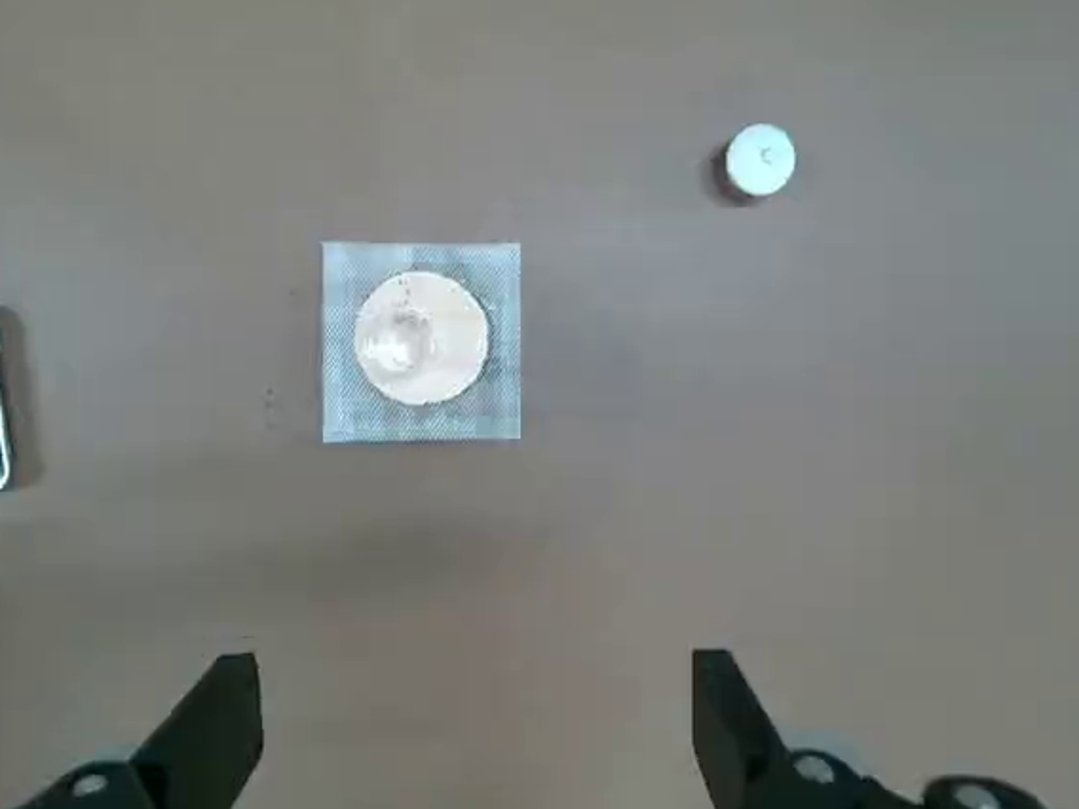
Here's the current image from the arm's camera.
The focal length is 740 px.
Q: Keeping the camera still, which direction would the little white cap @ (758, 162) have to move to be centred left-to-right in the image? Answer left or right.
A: left
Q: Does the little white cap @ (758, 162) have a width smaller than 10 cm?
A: yes
